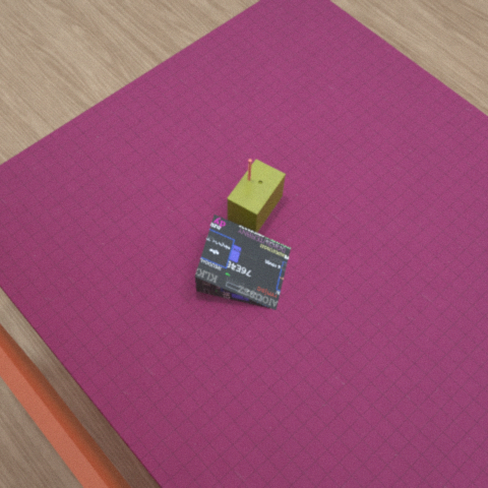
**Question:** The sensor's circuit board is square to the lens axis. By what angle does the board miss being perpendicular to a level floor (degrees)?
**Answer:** 62

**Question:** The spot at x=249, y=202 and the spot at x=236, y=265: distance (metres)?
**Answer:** 0.118

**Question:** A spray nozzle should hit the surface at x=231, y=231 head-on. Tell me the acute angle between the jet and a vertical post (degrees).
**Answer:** 23

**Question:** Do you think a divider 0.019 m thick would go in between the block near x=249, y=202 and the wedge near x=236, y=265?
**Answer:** No

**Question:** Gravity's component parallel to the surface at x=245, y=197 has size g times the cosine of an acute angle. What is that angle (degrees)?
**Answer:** 90

